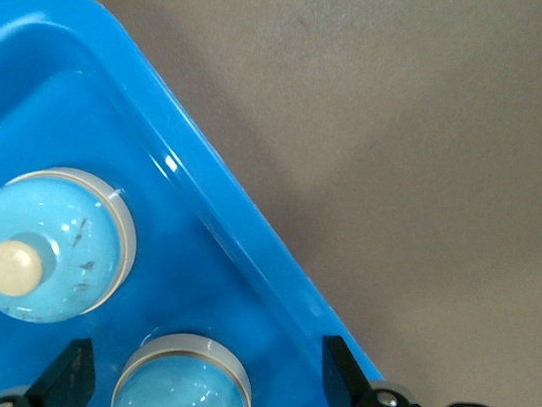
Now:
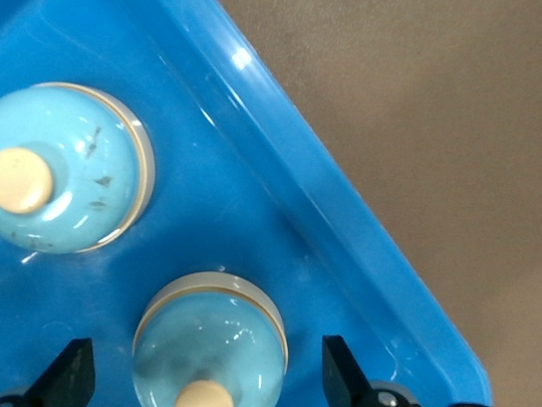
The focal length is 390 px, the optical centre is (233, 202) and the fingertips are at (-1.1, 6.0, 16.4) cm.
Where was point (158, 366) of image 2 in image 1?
out of view
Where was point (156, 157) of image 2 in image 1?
[137, 231]
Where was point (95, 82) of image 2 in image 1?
[84, 164]
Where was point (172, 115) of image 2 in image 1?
[150, 193]
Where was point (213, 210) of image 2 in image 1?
[186, 279]
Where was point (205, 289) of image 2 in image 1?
[178, 353]
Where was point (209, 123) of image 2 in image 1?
[181, 199]
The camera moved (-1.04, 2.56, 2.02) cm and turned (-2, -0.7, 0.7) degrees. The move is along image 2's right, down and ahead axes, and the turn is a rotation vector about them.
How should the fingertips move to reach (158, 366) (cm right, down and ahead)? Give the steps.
Match in image 1: out of view, so can't triangulate
Depth: about 13.8 cm
Right of the camera = (x - centre x) * depth / focal length = (158 - 233) * 13.8 / 390 = -2.7 cm
Down from the camera = (y - centre y) * depth / focal length = (366 - 202) * 13.8 / 390 = 5.8 cm
From the fingertips = (right, down, depth) - fingertips = (-2.7, 5.8, 13.8) - (-1.1, 6.0, 16.4) = (-1.6, -0.2, -2.6) cm
Between the fingers? maybe
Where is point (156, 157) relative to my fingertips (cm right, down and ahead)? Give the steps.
Match in image 1: (137, 231)
Lens distortion: small
With the camera's turn undone = (137, 231) rotated by (2, 0.7, -0.7) degrees = (143, 218)
Shift in y = 218 - 157 = 61 px
Pixels from centre = 218 - 202 = 16 px
Depth = (focal length * move down - pixels from centre * move ahead) / shift = (390 * 2.56 - 16 * 2.02) / 61 = (998.4 - 32.32) / 61 = 966.08 / 61 = 15.8 cm
Right of the camera = (x - centre x) * depth / focal length = (156 - 233) * 15.8 / 390 = -3.1 cm
Down from the camera = (y - centre y) * depth / focal length = (157 - 202) * 15.8 / 390 = -1.8 cm
From the fingertips = (right, down, depth) - fingertips = (-3.1, -1.8, 15.8) - (-1.1, 6.0, 16.4) = (-2.0, -7.8, -0.6) cm
Between the fingers? no
